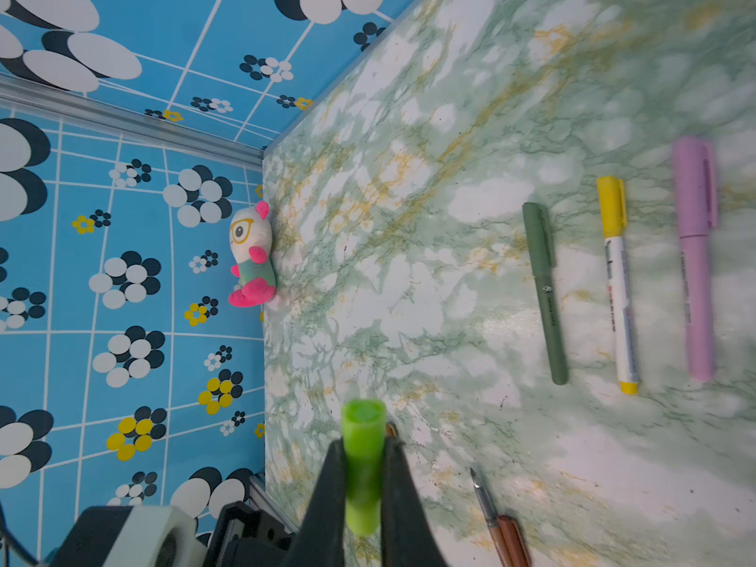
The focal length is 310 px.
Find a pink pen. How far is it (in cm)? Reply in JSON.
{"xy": [692, 150], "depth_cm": 18.8}
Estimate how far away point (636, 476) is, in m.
0.213
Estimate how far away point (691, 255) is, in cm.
18.8
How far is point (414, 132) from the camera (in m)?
0.377
